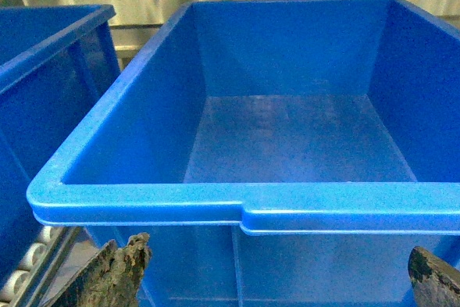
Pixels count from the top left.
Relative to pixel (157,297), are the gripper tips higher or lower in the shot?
higher
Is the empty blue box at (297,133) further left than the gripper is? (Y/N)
N
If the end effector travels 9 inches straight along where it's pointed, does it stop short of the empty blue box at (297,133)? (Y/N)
Y
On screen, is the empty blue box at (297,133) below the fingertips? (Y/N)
N
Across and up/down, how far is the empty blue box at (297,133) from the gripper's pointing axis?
right 2.7 inches, then down 4.6 inches
